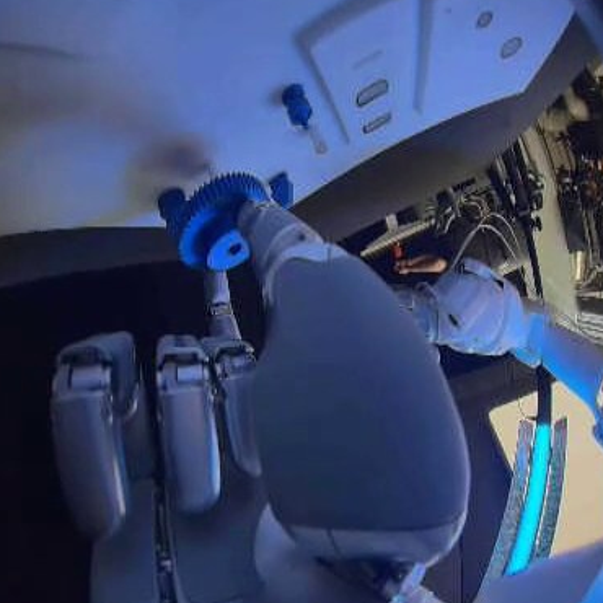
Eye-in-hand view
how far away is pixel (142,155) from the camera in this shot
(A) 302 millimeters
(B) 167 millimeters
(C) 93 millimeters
C
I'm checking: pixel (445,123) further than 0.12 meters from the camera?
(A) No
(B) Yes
B
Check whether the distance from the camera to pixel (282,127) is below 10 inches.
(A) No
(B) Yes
B
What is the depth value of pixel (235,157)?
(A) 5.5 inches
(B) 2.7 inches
A
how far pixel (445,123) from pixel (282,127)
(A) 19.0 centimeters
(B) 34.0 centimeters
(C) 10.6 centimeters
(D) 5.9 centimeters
A
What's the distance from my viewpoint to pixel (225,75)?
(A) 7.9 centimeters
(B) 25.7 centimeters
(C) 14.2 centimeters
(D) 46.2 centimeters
A
